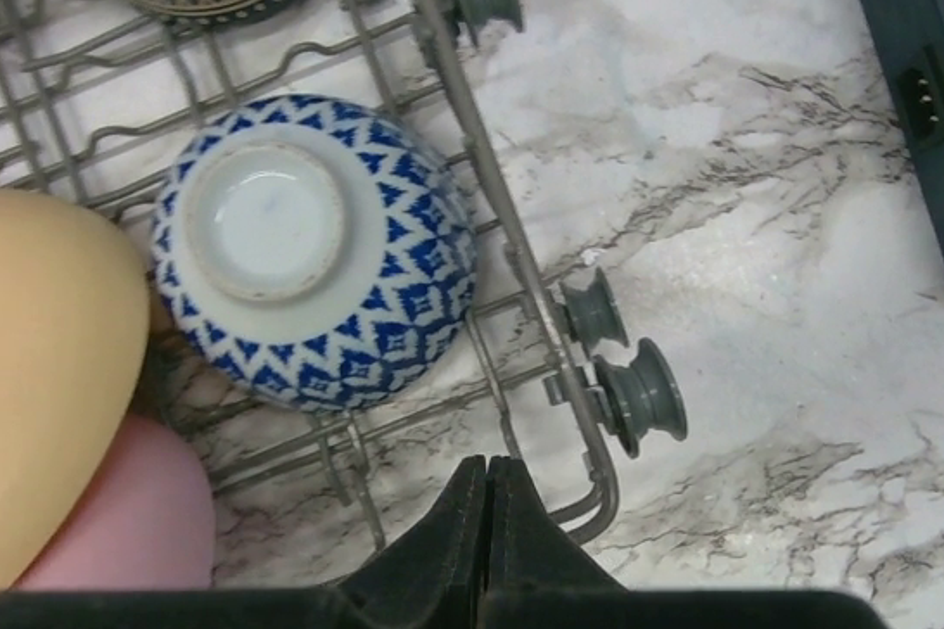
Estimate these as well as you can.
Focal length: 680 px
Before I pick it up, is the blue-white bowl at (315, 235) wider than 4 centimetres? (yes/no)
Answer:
yes
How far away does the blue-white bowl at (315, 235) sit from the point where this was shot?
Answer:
About 203 millimetres.
